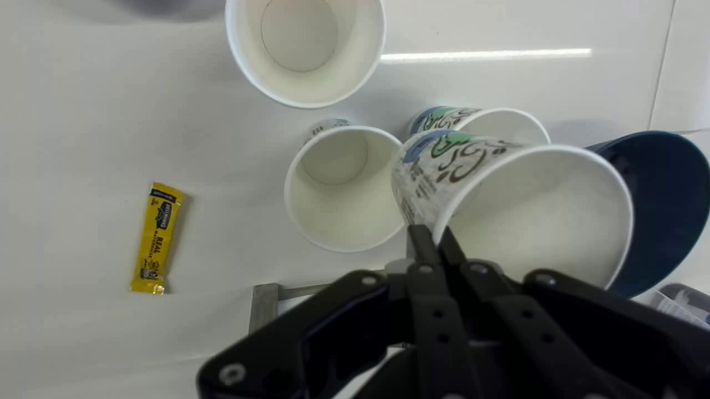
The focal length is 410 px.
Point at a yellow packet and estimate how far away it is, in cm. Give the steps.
Pixel: (166, 197)
Edges: (142, 236), (170, 242)
Size in pixels = sqrt((170 - 142)^2 + (242 - 236)^2) = 29 px
True size ≈ 2.6 cm
Distance from the camera = focal length * true size / size in pixels = 410 * 2.6 / 29 = 36.8 cm
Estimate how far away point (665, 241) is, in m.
0.419
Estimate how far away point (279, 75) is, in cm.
32.3
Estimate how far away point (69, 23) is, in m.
0.297
